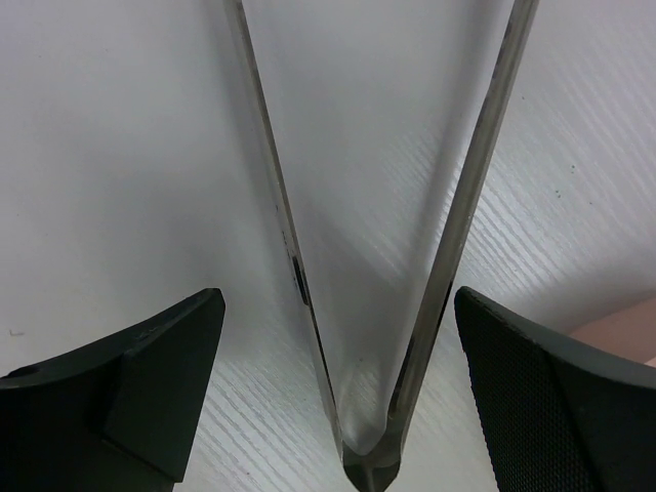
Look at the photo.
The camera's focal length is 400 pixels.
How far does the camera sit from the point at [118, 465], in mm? Estimated at 83 millimetres.
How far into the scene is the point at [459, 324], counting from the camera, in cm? It's about 14.8 centimetres away.
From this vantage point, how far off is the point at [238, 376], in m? About 0.158 metres.
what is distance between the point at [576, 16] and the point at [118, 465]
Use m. Roughly 0.200 metres in a straight line.
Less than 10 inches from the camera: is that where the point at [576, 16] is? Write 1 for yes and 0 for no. 1
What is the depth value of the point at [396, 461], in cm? Approximately 16.5 centimetres.
